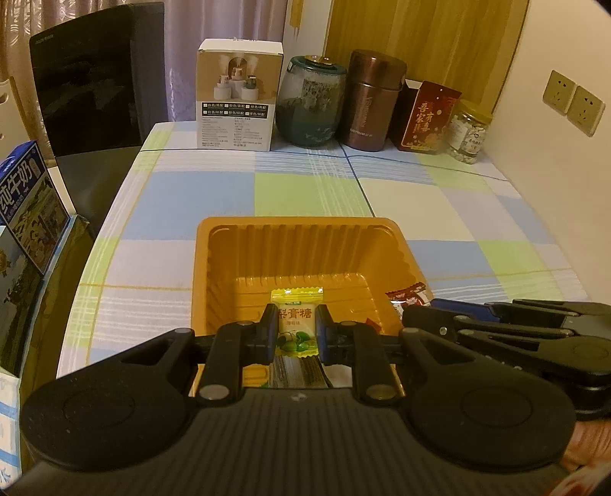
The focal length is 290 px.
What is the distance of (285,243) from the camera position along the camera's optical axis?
0.956ft

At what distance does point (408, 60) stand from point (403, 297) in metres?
0.560

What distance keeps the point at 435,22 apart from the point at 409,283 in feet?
1.878

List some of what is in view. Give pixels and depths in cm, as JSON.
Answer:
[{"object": "checked tablecloth", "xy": [305, 190], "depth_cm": 43.2}, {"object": "wooden panel", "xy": [420, 34], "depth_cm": 45.0}]

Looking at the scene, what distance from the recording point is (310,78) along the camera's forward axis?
43.2 centimetres

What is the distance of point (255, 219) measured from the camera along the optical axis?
27.8cm

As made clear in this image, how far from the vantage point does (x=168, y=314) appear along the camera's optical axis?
0.261 meters

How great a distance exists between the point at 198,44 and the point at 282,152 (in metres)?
1.055

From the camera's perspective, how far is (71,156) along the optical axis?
1.930ft

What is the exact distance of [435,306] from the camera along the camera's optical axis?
0.562 ft

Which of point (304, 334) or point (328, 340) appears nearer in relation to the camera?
point (328, 340)

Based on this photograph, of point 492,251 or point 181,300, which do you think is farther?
point 492,251

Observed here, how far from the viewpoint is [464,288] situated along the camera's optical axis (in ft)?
1.098

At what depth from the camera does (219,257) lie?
268mm

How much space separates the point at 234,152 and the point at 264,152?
5.3cm

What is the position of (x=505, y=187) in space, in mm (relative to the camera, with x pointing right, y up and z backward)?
(513, 135, -558)

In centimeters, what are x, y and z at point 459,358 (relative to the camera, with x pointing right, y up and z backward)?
(4.9, -3.5, -7.1)

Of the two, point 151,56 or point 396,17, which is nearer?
point 396,17
